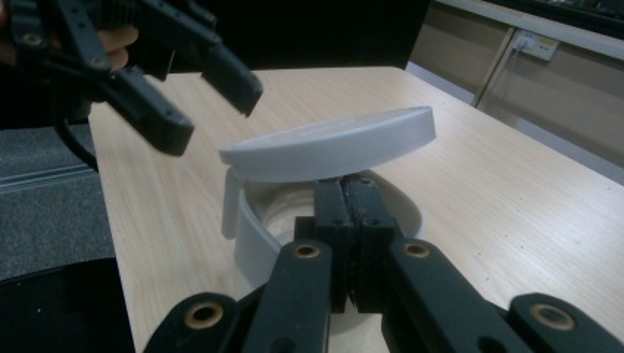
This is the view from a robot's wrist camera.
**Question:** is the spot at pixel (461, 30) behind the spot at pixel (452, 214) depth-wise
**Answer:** Yes

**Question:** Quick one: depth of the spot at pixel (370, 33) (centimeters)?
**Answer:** Approximately 119.3 cm.

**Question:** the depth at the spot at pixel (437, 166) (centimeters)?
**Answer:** Its depth is about 39.4 cm.

